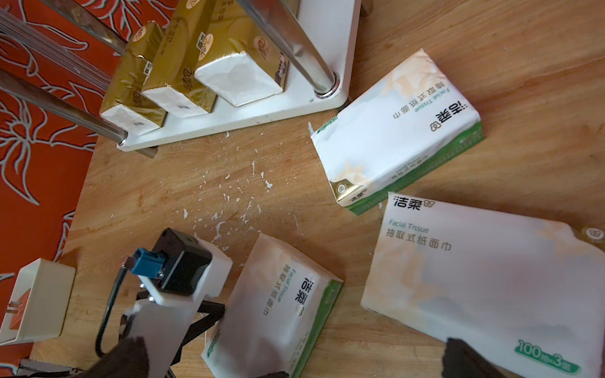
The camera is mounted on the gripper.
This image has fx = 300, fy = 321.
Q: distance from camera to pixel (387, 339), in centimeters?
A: Approximately 26.6 cm
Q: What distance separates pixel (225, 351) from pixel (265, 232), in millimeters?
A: Approximately 138 mm
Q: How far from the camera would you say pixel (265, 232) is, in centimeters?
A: Approximately 38.7 cm
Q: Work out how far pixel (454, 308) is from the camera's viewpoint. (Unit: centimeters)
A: Approximately 19.9 cm
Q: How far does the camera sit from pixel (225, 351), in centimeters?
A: Approximately 28.9 cm
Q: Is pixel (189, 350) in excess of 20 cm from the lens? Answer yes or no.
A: Yes
